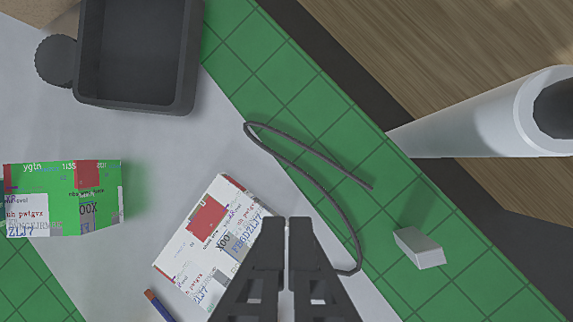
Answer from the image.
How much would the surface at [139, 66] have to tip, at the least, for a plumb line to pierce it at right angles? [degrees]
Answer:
0 degrees.
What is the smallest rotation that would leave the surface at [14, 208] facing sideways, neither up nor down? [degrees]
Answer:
90 degrees.
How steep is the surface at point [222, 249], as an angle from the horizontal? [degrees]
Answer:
0 degrees.
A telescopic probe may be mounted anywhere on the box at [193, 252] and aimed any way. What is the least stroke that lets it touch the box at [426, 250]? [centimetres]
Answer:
11.2 centimeters.
